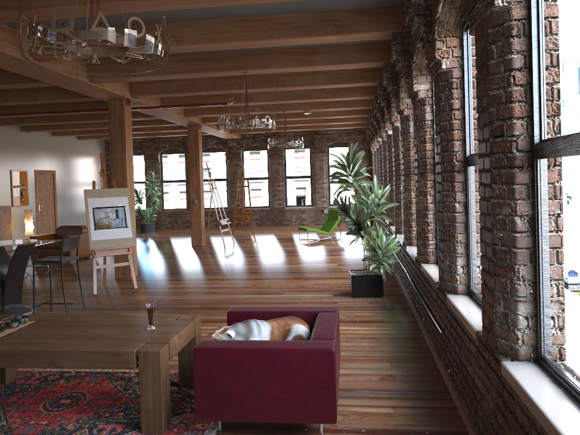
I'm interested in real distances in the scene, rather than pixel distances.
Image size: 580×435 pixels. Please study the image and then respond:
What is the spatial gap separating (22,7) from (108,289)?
6109mm

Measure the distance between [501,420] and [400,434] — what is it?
2.80 feet

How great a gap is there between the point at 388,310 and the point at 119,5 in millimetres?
4835

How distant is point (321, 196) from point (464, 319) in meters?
14.5

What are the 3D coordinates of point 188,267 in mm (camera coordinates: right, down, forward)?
(-1942, 950, 10155)

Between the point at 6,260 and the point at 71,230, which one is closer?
the point at 6,260

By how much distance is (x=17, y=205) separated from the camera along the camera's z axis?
44.7 ft

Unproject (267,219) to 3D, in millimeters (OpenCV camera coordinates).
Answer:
(-757, 67, 18125)

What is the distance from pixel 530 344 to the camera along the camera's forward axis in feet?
8.47

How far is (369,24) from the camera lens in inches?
216

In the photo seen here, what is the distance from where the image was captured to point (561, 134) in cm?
224

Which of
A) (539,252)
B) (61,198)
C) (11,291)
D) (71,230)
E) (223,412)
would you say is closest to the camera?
(539,252)

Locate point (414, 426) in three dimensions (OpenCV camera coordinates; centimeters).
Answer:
(80, 133, 345)

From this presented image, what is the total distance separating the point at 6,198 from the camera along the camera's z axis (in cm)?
1322

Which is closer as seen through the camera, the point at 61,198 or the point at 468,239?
the point at 468,239

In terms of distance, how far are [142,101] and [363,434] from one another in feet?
25.0

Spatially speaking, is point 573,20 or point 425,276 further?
point 425,276

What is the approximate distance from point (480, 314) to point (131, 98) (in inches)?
285

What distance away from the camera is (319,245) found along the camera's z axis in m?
12.9

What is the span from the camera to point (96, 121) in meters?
12.1

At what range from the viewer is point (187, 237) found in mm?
15773

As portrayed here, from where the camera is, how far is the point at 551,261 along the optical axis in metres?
2.37

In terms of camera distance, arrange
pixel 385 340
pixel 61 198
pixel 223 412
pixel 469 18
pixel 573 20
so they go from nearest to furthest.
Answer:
pixel 573 20 < pixel 469 18 < pixel 223 412 < pixel 385 340 < pixel 61 198
